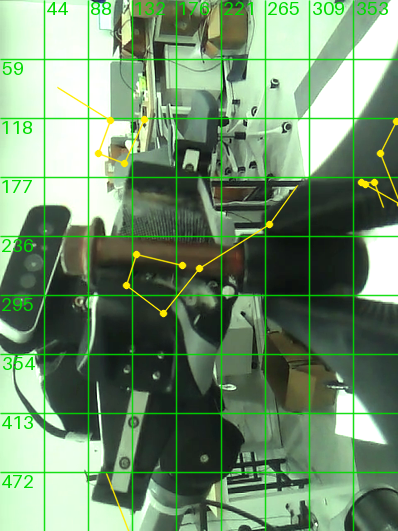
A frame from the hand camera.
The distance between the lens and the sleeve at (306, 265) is eleven centimetres.
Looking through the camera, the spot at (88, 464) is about three hundred sixty-seven centimetres away.
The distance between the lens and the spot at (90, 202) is four hundred sixty-three centimetres.
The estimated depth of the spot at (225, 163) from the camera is three hundred forty-seven centimetres.
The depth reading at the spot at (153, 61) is three hundred thirty-five centimetres.
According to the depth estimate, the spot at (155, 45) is three hundred forty-six centimetres from the camera.
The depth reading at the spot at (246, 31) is three hundred five centimetres.
